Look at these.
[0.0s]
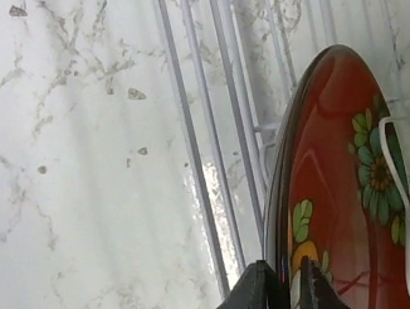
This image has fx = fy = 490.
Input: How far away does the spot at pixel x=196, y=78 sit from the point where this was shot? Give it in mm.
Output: About 304 millimetres
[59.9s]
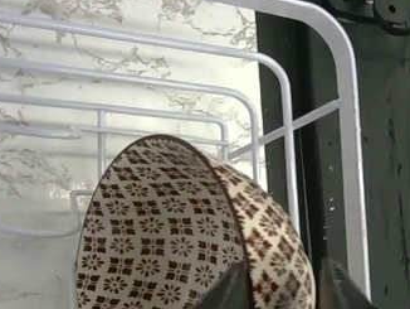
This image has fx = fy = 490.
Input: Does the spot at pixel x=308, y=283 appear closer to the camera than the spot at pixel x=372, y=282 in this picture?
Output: Yes
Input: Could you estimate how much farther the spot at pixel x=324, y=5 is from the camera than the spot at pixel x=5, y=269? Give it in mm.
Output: About 92 millimetres
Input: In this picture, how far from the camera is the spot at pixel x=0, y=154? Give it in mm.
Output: About 250 millimetres
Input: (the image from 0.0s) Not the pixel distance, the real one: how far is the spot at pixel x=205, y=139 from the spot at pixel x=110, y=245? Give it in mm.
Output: About 89 millimetres
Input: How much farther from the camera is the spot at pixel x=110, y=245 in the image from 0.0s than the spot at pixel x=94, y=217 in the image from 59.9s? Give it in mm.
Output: 102 millimetres
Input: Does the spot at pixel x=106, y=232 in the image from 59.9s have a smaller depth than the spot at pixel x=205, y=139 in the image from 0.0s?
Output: Yes
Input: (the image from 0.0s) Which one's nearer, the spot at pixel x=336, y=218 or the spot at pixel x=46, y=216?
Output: The spot at pixel x=336, y=218
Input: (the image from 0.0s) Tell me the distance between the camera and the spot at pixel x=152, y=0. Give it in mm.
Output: About 309 millimetres
